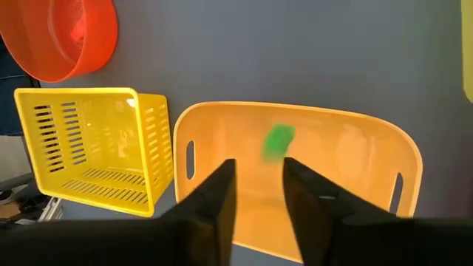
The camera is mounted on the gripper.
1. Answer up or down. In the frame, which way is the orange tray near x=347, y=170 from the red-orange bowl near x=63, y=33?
down
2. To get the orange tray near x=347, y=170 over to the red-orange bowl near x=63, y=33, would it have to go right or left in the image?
left
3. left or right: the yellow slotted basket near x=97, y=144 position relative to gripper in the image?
left
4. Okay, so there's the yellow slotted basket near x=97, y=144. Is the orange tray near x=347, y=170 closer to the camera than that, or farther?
closer
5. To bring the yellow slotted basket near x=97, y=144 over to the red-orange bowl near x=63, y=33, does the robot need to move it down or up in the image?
up
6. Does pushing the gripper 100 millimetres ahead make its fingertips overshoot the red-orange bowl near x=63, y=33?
no
